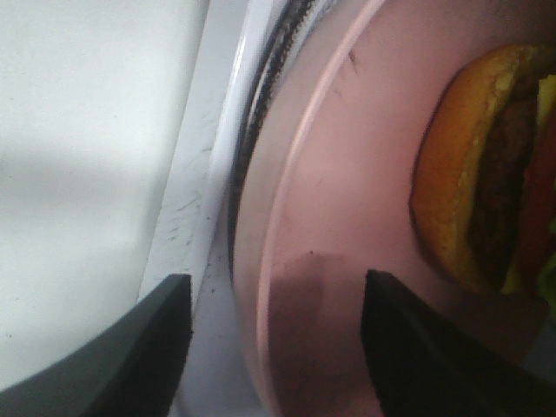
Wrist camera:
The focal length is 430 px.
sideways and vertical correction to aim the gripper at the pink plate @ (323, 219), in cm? right: 1.7 cm; up: 0.8 cm
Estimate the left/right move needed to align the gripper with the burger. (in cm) right: 7.3 cm
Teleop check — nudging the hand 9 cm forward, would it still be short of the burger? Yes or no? no
